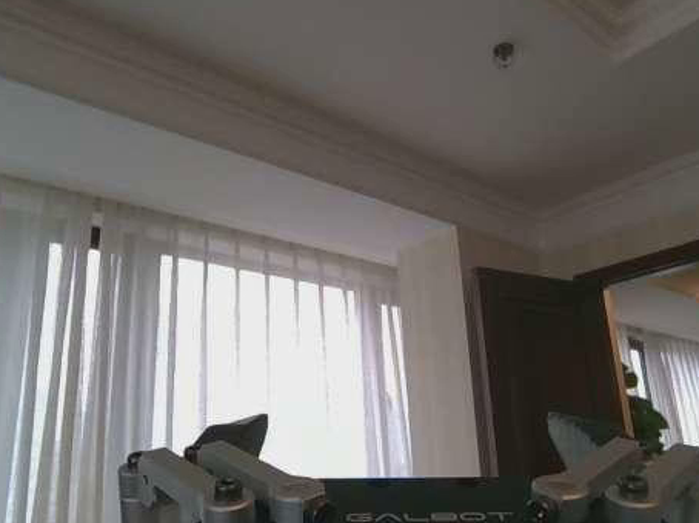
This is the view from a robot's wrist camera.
[request] distance camera the surface at (615, 357)
1: 19.21 meters 2: 2.82 meters 3: 5.34 meters 4: 10.13 meters
[reply] 2
[request] From this vantage point, how far off is the surface at (77, 240)?
1: 11.47 meters 2: 1.24 meters 3: 5.46 meters 4: 2.60 meters
[reply] 4
[request] Please tell me the depth of the surface at (484, 236) as seen from the camera.
1: 2.93 meters 2: 6.10 meters 3: 1.41 meters
[reply] 1
